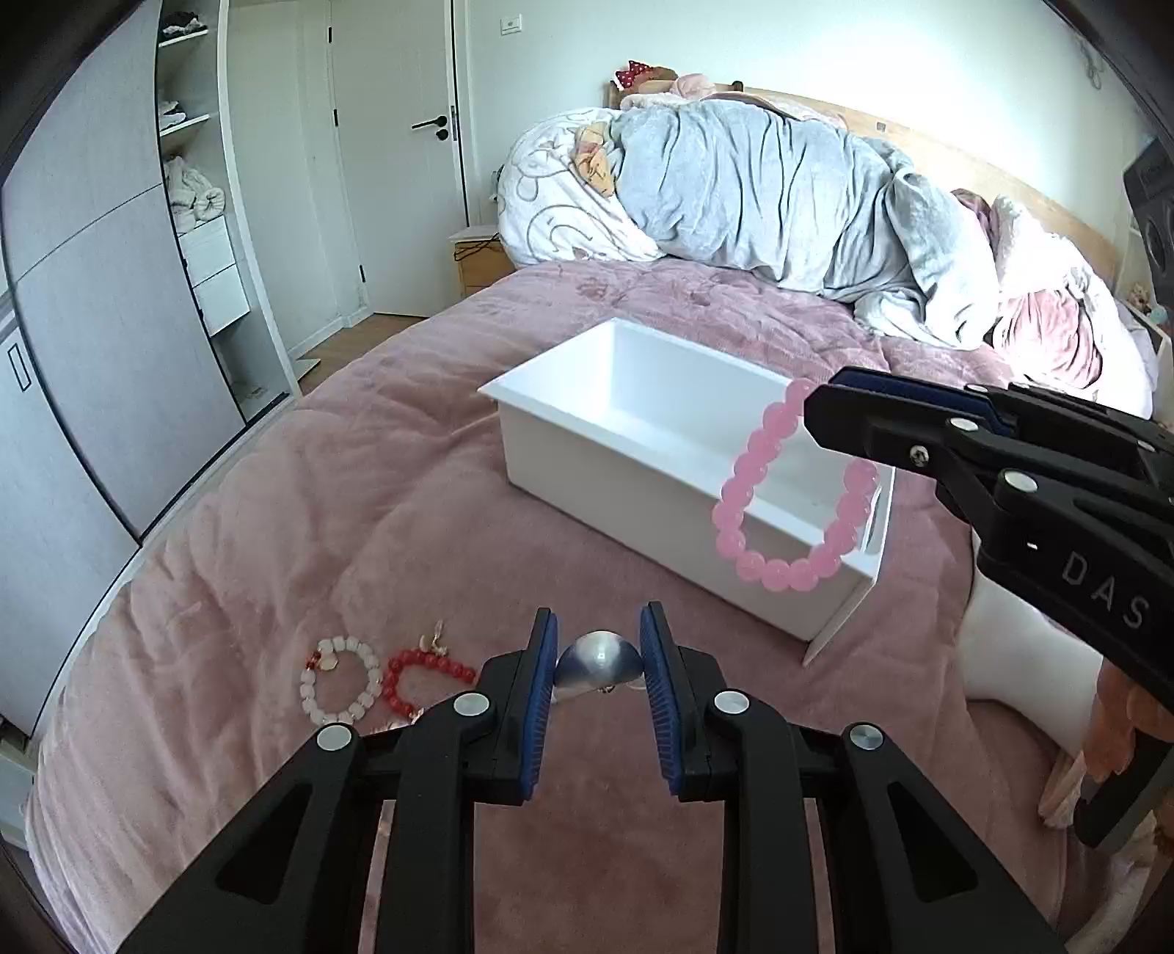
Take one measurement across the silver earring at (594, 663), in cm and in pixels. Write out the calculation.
Physical size ≈ 1.6 cm
Opposite edges: (589, 632), (600, 692)
Size in the image = √((600 − 589)² + (692 − 632)²) = 61 px
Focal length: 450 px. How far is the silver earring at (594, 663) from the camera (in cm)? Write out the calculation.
Depth = focal length × physical size ÷ size in the image = 450 × 1.6 ÷ 61 = 11.8 cm
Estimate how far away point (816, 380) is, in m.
0.555
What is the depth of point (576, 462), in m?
0.314
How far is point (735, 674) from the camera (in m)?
0.267
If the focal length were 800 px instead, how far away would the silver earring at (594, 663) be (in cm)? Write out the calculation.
Depth = focal length × physical size ÷ size in the image = 800 × 1.6 ÷ 61 = 21.0 cm
